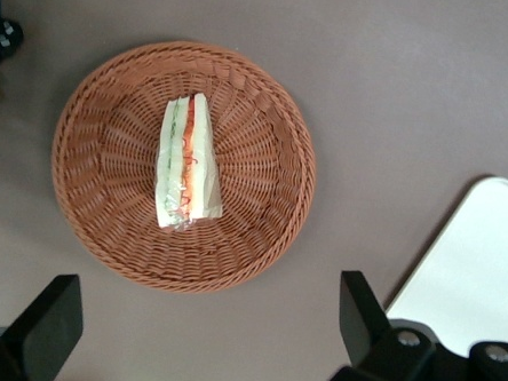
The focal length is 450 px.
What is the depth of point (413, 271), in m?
0.58
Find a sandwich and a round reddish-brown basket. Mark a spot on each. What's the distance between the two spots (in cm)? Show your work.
Sandwich: pixel (184, 163), depth ≈ 45.3 cm
Round reddish-brown basket: pixel (93, 219), depth ≈ 52.6 cm
Difference across the image ≈ 14.3 cm
Depth difference = 52.6 - 45.3 = 7.3 cm
Straight-line distance = sqrt(difference across the image^2 + depth difference^2) = sqrt(14.3^2 + 7.3^2) = 16.1 cm
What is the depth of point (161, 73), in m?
0.51
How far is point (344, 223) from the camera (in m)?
0.57
